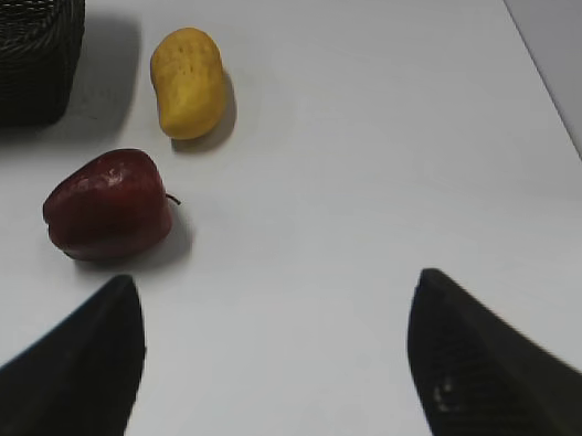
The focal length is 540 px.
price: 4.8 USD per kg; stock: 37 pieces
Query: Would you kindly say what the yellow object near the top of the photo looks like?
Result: It looks like a mango.
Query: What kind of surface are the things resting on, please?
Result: A plain white tabletop
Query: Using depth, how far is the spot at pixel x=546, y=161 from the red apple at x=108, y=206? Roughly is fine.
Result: Estimated: 34 centimetres.
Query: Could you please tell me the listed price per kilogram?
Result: 4.8 USD per kg
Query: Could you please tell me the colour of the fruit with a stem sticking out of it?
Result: Dark red
